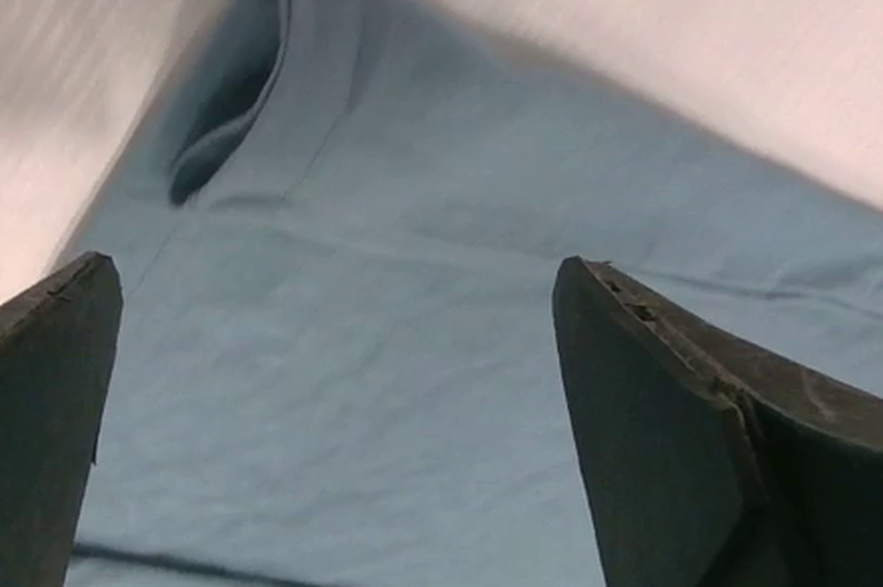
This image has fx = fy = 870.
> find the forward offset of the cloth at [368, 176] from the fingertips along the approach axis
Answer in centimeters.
Approx. 4.3 cm
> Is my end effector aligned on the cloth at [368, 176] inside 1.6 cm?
No
